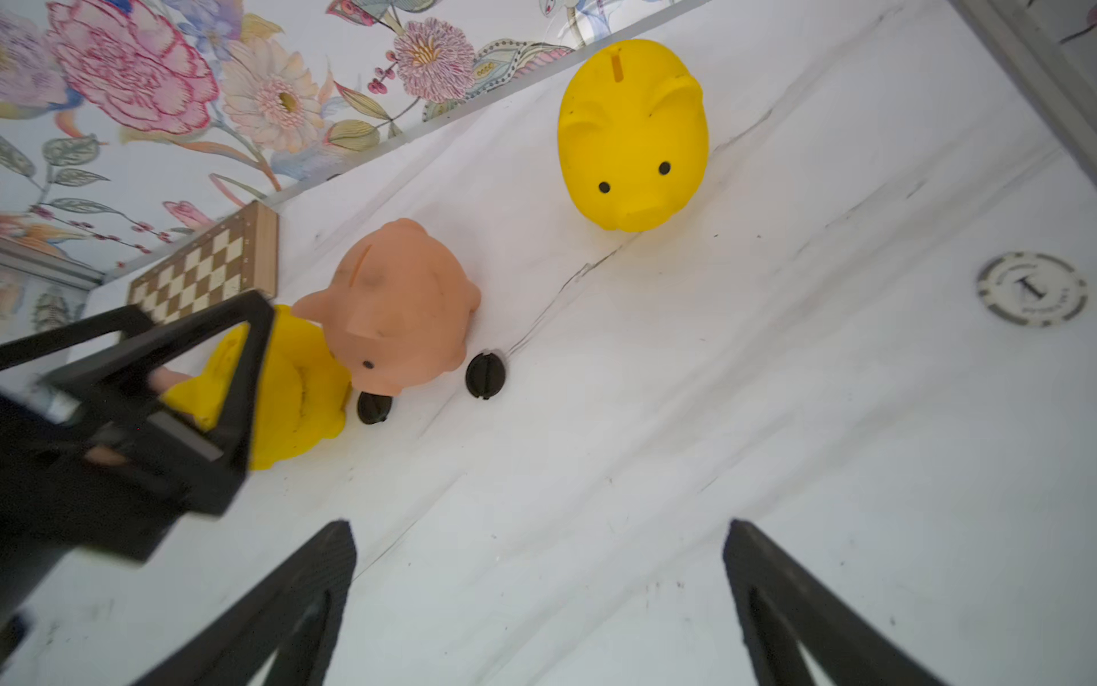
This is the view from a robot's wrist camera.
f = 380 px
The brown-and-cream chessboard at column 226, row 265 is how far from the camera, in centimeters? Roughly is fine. 45
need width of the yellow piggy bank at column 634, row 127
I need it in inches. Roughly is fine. 3
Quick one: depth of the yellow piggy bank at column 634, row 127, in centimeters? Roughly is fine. 22
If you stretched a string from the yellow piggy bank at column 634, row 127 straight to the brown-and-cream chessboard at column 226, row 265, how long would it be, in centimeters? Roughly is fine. 48
